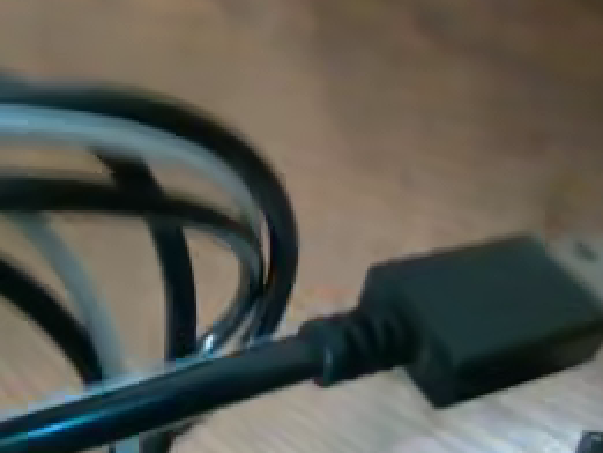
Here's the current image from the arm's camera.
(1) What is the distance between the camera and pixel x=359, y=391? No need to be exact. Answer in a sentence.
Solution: Along the camera's viewing axis, pixel x=359, y=391 is 21 cm out.
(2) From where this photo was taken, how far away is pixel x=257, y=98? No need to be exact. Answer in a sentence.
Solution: The distance from the camera to pixel x=257, y=98 is 25 cm.
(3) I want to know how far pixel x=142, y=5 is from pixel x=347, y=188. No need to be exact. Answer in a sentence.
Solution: The estimated distance from pixel x=347, y=188 to pixel x=142, y=5 is 13 cm.
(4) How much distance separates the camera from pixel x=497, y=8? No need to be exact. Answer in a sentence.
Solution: From the viewpoint of this photo, pixel x=497, y=8 is 20 cm away.
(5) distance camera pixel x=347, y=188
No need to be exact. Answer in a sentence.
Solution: In camera coordinates, pixel x=347, y=188 has a depth of 22 cm.
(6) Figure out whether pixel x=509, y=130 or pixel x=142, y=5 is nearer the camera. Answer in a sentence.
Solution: Between pixel x=142, y=5 and pixel x=509, y=130, the one more in the foreground is pixel x=509, y=130.
